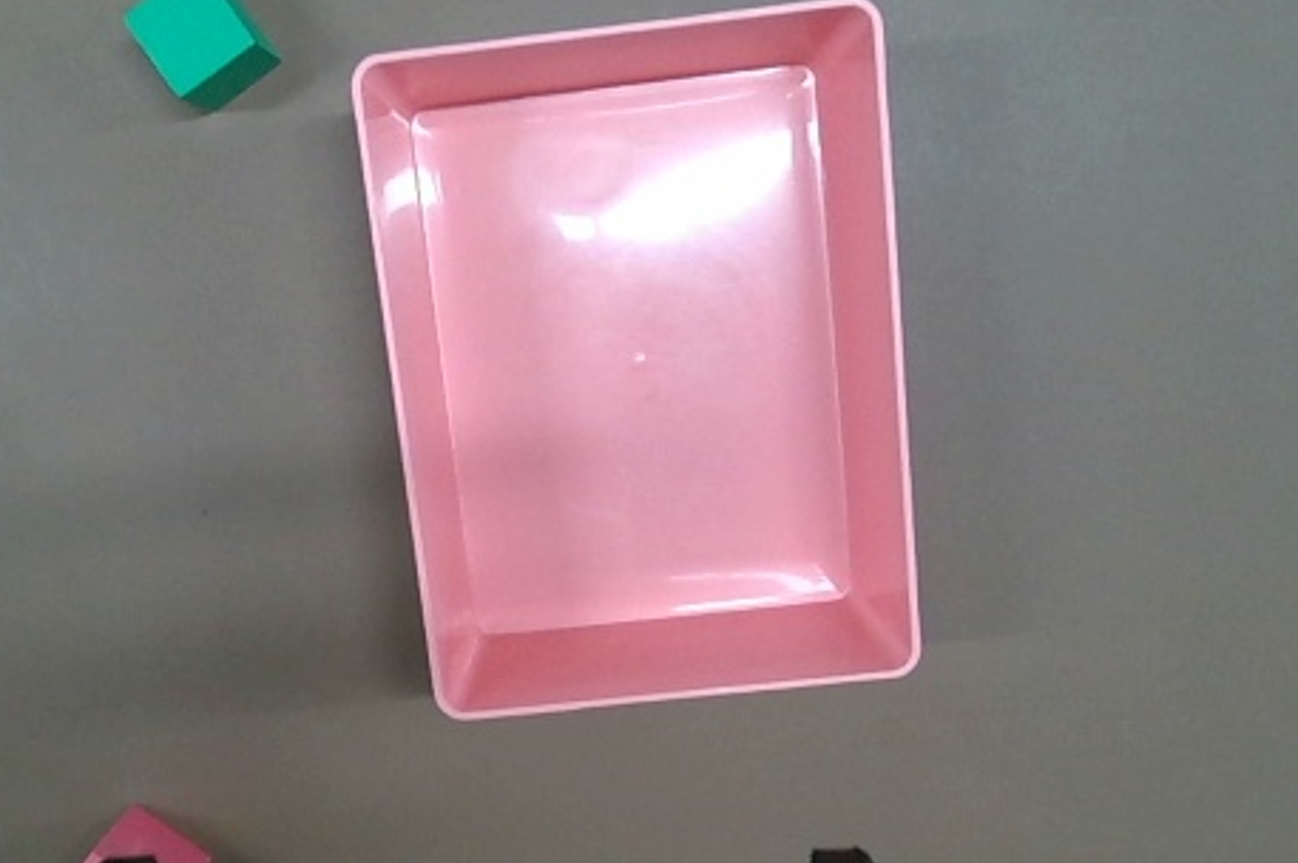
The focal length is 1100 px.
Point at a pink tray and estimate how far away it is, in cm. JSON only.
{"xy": [631, 222], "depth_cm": 60.4}
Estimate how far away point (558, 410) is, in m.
0.624
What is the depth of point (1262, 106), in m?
0.583
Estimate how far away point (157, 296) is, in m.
0.618
